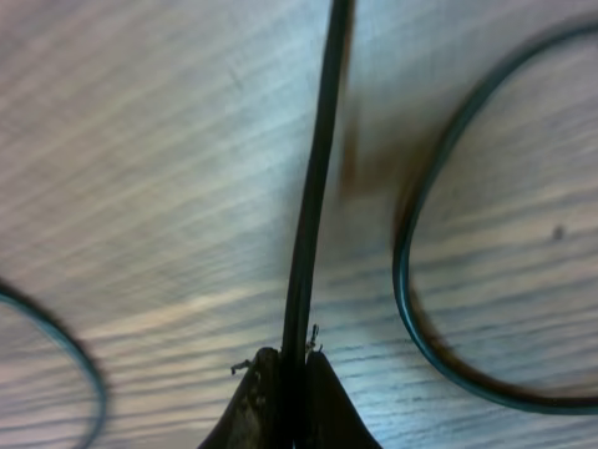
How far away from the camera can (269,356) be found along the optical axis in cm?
8.5

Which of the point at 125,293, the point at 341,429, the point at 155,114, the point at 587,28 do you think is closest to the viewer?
the point at 341,429

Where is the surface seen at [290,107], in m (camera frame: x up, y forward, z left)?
(0.037, 0.128, 0.003)

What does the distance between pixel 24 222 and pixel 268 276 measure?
0.098m

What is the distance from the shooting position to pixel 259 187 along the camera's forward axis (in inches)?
5.39

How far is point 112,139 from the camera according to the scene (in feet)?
0.462

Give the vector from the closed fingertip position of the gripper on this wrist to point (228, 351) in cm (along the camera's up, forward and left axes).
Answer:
(-1.4, 6.1, 2.8)

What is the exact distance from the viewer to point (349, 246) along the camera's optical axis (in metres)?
0.137

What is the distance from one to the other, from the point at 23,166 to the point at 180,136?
6.4cm

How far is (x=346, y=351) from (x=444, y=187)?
0.222 feet

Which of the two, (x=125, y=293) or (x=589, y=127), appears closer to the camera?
(x=589, y=127)

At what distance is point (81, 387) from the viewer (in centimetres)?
17.3

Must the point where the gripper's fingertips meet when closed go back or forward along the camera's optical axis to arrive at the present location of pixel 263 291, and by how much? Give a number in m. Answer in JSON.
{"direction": "forward", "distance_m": 0.052}

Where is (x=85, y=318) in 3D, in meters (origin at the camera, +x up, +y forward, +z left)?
(-0.038, 0.163, 0.086)

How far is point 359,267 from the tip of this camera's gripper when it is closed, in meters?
0.052

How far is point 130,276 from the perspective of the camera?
15.4cm

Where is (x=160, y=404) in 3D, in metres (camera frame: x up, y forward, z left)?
(-0.075, 0.168, 0.058)

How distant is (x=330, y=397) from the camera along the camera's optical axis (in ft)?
0.225

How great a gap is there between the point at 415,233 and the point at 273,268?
5.0cm

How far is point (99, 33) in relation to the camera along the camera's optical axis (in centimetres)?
13.2

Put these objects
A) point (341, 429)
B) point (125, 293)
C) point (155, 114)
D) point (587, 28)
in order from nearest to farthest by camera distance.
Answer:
point (341, 429), point (587, 28), point (155, 114), point (125, 293)

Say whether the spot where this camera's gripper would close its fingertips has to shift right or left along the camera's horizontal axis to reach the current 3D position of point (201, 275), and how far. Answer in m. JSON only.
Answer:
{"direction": "left", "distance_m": 0.036}

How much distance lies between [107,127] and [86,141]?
10 mm

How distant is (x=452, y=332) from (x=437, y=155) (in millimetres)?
61

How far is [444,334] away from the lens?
0.460ft

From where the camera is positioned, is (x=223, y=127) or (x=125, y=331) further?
(x=125, y=331)

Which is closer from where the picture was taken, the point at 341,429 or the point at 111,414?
the point at 341,429
